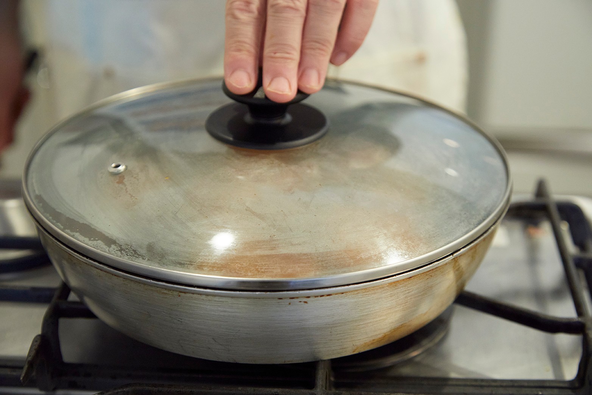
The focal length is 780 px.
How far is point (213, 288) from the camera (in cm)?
39.6
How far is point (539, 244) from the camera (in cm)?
64.0
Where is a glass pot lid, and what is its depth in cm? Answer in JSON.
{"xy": [265, 196], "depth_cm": 43.8}
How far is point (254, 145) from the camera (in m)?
0.479
